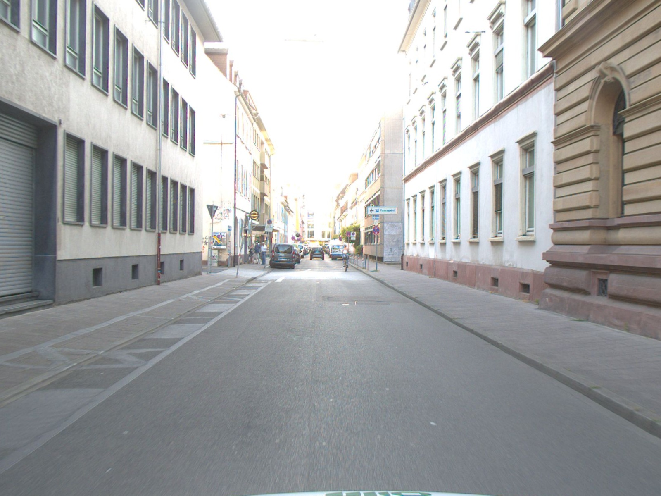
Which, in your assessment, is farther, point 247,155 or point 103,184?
point 247,155

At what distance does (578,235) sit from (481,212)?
9278 mm

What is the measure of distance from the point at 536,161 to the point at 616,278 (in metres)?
5.95

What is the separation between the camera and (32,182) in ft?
48.0

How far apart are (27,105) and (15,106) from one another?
65cm

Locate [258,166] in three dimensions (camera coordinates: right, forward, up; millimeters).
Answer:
(-6814, 63671, 7405)

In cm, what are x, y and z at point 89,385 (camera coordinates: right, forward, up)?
(-277, 774, -151)

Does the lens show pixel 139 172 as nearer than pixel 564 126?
No

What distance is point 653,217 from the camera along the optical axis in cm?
1091

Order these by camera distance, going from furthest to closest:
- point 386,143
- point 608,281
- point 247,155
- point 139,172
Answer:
point 386,143 → point 247,155 → point 139,172 → point 608,281

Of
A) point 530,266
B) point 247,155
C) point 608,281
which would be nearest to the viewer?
point 608,281

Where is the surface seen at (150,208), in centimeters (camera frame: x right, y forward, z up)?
(-638, 2376, 135)

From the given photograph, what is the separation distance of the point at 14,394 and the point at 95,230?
10676mm

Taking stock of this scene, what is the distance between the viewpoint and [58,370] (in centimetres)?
883

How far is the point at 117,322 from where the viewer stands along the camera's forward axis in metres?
13.9

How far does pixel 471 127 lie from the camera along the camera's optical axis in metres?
24.5

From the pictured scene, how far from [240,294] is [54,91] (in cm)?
1026

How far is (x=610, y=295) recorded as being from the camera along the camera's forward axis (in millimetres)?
12534

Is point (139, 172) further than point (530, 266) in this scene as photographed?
Yes

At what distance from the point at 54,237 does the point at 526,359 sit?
10530mm

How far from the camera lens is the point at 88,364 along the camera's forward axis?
931 centimetres

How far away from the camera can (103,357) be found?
9.96 m

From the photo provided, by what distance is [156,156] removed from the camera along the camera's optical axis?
23.9 metres
